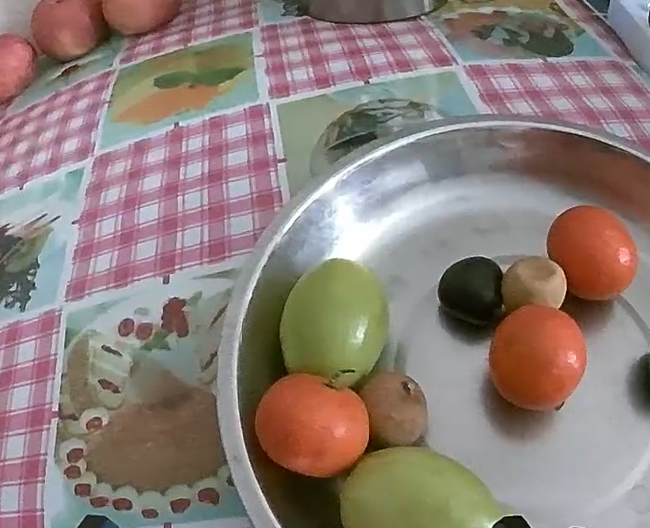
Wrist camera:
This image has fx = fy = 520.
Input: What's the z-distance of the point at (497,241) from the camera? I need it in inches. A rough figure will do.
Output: ~9 in
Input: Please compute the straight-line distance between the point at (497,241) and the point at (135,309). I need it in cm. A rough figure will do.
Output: ~17 cm
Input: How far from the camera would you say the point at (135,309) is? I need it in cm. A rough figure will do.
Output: ~24 cm
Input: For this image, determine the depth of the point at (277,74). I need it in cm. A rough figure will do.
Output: ~34 cm
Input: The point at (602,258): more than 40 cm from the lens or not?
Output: No
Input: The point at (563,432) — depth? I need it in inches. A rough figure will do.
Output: ~7 in
